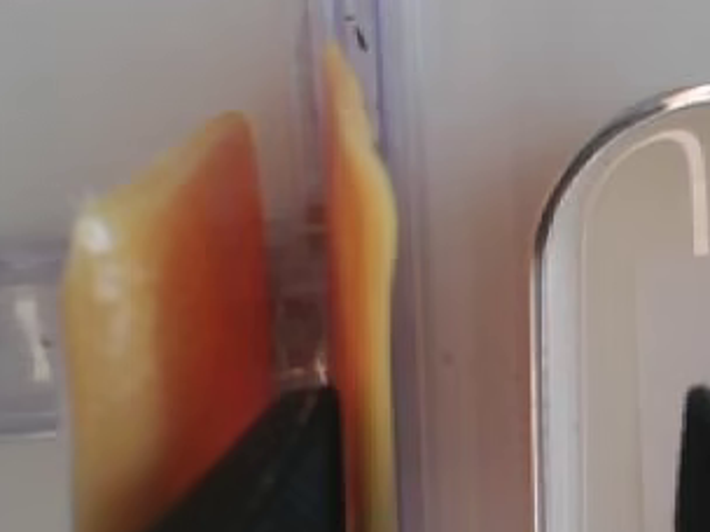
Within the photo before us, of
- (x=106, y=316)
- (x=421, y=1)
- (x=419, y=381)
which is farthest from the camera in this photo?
(x=419, y=381)

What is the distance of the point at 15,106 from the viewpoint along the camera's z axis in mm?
199

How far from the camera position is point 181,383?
118mm

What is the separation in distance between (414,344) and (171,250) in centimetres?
9.6

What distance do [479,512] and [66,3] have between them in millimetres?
117

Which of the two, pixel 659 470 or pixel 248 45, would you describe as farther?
pixel 659 470

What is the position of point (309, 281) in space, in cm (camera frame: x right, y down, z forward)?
(-0.8, 0.3, 20.2)

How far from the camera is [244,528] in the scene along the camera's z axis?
9.0 centimetres

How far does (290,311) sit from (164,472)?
92 mm

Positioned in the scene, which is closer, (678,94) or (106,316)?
(106,316)

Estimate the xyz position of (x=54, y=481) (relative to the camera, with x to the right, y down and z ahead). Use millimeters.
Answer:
(-53, 38, 221)

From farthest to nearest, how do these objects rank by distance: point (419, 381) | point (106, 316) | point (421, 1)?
1. point (419, 381)
2. point (421, 1)
3. point (106, 316)

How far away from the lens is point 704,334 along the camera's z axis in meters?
0.206

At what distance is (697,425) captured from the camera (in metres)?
0.107

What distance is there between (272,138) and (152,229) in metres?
0.087

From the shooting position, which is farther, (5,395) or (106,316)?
(5,395)

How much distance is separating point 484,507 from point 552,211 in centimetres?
5.9

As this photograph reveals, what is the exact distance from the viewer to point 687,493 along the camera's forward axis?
11.2cm

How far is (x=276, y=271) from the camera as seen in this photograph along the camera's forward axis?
202 mm

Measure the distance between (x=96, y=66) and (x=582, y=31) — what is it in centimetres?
8.1

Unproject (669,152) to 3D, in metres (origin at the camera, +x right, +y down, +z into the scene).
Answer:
(0.055, -0.020, 0.196)

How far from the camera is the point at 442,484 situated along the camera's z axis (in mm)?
218

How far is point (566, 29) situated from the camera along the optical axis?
189 millimetres
